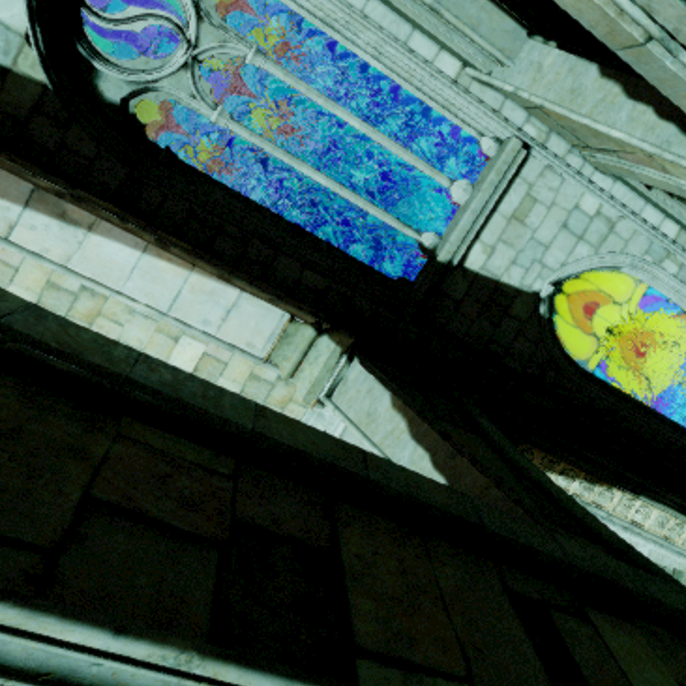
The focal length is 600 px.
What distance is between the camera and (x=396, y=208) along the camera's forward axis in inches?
615

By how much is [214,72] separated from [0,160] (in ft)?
22.2

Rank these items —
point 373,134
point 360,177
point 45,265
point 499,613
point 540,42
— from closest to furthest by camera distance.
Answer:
point 499,613 < point 540,42 < point 45,265 < point 373,134 < point 360,177

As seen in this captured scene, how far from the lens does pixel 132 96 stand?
694 cm

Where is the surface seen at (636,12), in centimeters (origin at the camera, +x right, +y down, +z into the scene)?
(170, -193, 307)

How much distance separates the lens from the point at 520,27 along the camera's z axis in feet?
20.4

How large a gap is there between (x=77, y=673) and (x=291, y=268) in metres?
5.50

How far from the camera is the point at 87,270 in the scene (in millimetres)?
6865

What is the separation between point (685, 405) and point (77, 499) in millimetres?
13948

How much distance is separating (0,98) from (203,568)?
5772mm

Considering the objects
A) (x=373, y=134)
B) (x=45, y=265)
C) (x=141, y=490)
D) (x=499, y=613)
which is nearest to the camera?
(x=141, y=490)

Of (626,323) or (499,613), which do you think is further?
(626,323)

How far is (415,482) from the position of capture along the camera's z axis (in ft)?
14.6

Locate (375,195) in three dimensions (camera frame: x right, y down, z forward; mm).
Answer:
(918, -3922, 15446)

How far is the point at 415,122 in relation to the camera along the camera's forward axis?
601 inches

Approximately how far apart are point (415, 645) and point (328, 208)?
596 cm

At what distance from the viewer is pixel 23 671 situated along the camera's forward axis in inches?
89.4

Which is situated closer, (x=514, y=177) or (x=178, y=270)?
(x=178, y=270)

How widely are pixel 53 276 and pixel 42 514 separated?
5.26 m

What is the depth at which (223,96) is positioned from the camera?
13.6 metres

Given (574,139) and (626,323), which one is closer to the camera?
(574,139)

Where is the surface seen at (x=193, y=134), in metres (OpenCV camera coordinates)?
(-1.80, -2.64, 7.57)

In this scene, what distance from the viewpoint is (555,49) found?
605 cm
